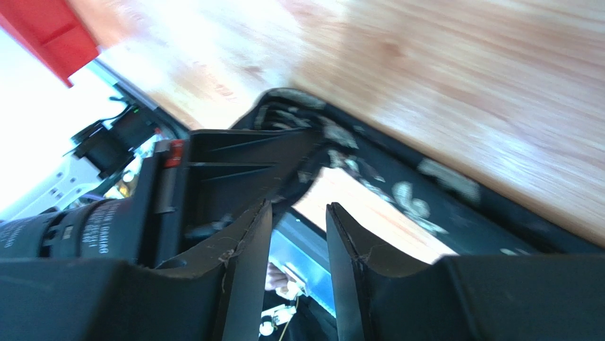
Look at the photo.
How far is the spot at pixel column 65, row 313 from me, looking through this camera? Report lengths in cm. 3.1 centimetres.
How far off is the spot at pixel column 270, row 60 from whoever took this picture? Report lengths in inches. 7.2 inches.
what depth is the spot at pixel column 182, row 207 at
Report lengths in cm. 15.4 centimetres.
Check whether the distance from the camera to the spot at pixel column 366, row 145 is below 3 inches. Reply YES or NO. NO.
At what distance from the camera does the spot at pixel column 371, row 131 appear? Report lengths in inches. 6.3 inches.
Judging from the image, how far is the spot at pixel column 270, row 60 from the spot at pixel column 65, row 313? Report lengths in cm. 17.1 centimetres.
